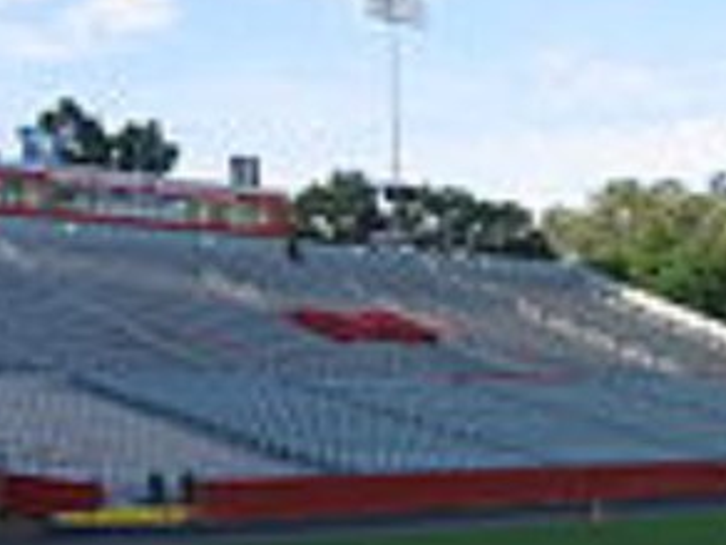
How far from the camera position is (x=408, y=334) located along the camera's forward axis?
3140 inches

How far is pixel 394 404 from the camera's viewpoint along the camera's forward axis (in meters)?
65.0

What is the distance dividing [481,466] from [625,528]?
54.4 ft

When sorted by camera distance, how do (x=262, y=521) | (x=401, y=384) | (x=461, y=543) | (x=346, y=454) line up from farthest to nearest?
(x=401, y=384) > (x=346, y=454) > (x=262, y=521) > (x=461, y=543)

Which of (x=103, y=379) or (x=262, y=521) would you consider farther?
(x=103, y=379)

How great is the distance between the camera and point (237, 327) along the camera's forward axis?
243ft

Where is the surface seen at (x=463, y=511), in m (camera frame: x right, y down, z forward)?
(2.80, 6.66, 50.82)

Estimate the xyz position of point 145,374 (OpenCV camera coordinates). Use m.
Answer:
(-7.69, 3.61, 63.70)

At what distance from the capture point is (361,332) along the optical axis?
78339mm

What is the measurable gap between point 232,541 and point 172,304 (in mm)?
36879

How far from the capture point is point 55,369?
62.8 m

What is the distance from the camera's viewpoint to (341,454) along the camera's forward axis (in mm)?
56108

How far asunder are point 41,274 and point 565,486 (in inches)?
1090

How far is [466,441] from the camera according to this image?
61484 millimetres

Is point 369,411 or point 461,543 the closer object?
point 461,543

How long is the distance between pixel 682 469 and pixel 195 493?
69.2ft

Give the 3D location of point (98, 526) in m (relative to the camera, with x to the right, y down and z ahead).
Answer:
(-6.46, 6.19, 43.99)

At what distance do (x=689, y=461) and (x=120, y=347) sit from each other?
828 inches

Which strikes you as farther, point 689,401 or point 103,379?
point 689,401

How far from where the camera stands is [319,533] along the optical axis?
41.5 meters

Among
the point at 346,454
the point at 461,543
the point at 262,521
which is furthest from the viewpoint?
the point at 346,454

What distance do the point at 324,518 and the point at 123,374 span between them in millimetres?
17406

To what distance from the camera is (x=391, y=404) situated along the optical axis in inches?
2555
